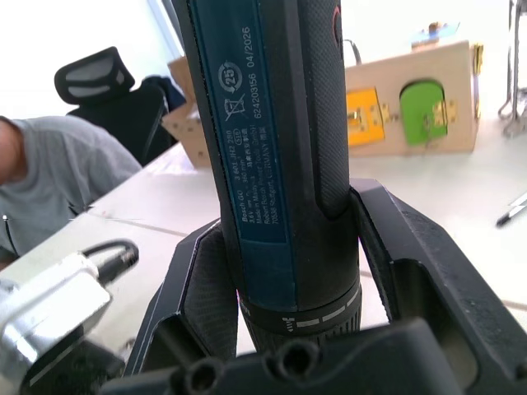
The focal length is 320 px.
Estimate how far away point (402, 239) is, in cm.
6.2
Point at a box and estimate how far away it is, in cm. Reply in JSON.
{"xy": [182, 123], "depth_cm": 59.6}
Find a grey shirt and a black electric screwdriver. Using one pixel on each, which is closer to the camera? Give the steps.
Grey shirt: at (77, 162), depth ≈ 83.1 cm
Black electric screwdriver: at (266, 62), depth ≈ 6.0 cm
Compare the depths: 6.0 < 83.1
Closer to the camera: black electric screwdriver
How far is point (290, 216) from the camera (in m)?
0.070
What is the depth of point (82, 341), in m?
0.160
